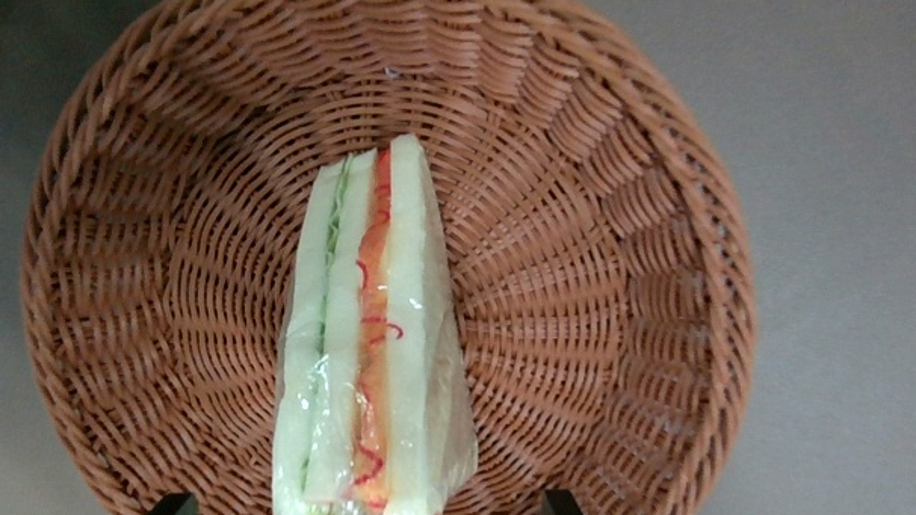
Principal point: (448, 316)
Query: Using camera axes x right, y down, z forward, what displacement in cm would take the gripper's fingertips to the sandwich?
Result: (-1.2, -3.6, 1.9)
